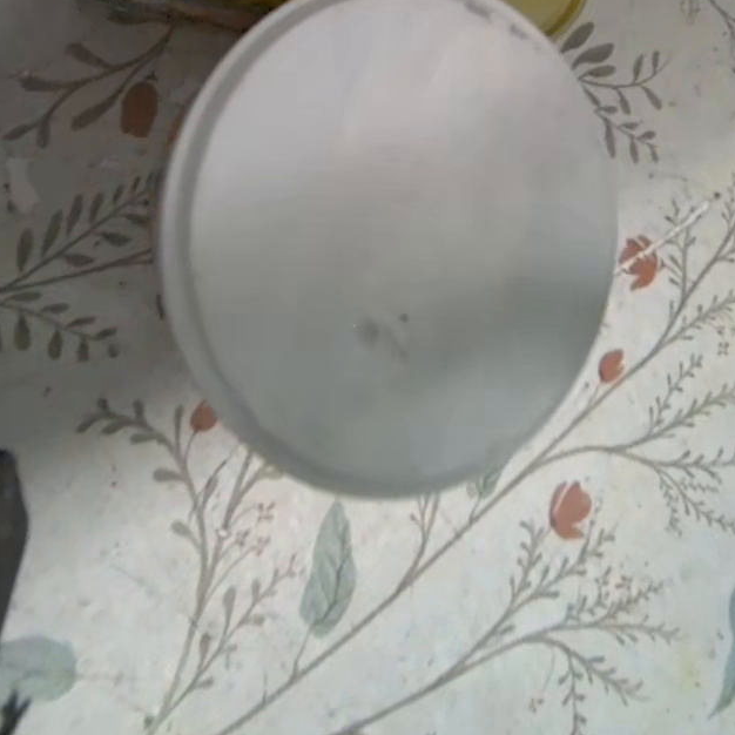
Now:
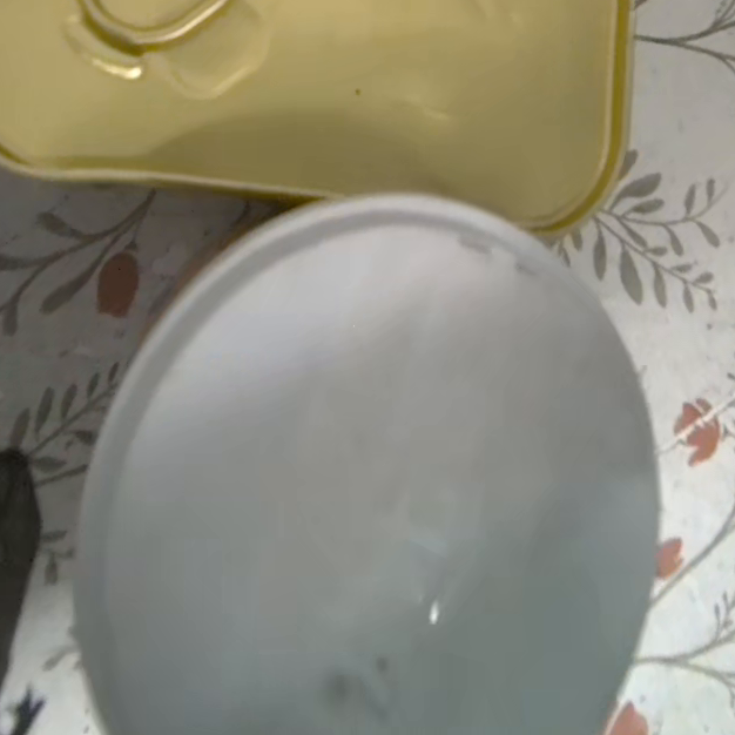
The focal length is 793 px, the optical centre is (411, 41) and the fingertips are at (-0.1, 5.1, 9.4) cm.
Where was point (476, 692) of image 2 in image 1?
[475, 350]
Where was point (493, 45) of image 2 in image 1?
out of view
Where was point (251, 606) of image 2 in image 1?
[302, 264]
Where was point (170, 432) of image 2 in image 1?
[241, 135]
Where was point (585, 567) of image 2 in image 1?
[561, 266]
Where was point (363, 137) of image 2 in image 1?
out of view
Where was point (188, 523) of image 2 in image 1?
[253, 198]
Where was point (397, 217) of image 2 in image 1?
out of view
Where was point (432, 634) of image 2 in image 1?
[444, 300]
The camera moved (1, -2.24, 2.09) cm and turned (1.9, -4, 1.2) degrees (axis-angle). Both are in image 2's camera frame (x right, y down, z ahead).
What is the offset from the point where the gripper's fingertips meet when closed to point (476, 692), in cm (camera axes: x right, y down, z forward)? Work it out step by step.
In image 1: (475, 350)
Lens distortion: small
Without the rotation = (475, 350) rotated by (-1.9, 4, -1.2) degrees = (539, 381)
Parallax in y = 381 - 692 = -311 px
Pixels from centre = 381 - 41 = 340 px
Depth = (focal length · move down - pixels from centre · move ahead) / parallax = (793 · (-2.24) - 340 · 2.09) / (-311) = (-1776.32 - 710.6) / (-311) = -2486.92 / (-311) = 8.0 cm
Right of the camera ≈ 0.7 cm
Down from the camera ≈ 6.2 cm
From the fingertips = (right, down, depth) - fingertips = (0.7, 6.2, 8.0) - (-0.1, 5.1, 9.4) = (0.8, 1.1, -1.4) cm
Would closing now pinch that exact spot? yes
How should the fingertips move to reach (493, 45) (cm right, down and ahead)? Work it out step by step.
In image 1: out of view, so can't triangulate
Depth by eye ≈ 12.6 cm
Right of the camera = (x - centre x) · depth / focal length = (493 - 411) · 12.6 / 793 = 1.3 cm
Down from the camera = (y - centre y) · depth / focal length = (45 - 41) · 12.6 / 793 = 0.1 cm
From the fingertips = (right, down, depth) - fingertips = (1.3, 0.1, 12.6) - (-0.1, 5.1, 9.4) = (1.4, -5.0, 3.2) cm
Would closing now pinch that exact spot? no
